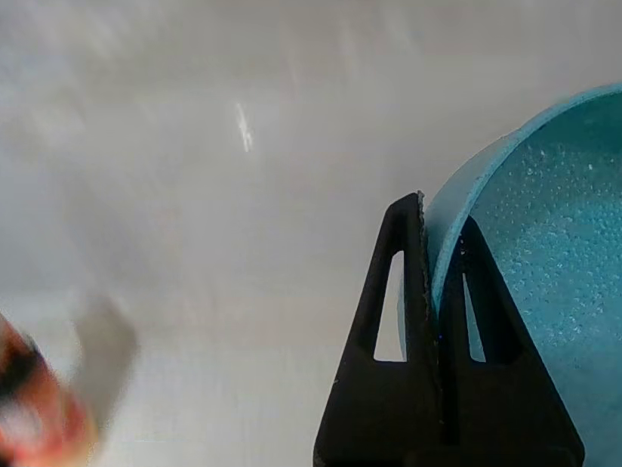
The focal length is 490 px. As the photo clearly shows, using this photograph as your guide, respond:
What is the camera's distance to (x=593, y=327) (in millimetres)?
160

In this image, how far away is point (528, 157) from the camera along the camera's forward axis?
0.15 metres

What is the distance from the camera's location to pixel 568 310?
161 mm

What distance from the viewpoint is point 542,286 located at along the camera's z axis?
16.2 centimetres

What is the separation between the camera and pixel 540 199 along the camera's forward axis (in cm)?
15.8

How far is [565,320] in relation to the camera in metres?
0.16

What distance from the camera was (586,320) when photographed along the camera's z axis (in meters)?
0.16

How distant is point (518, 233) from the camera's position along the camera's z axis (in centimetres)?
16.0

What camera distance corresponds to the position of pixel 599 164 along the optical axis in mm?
154
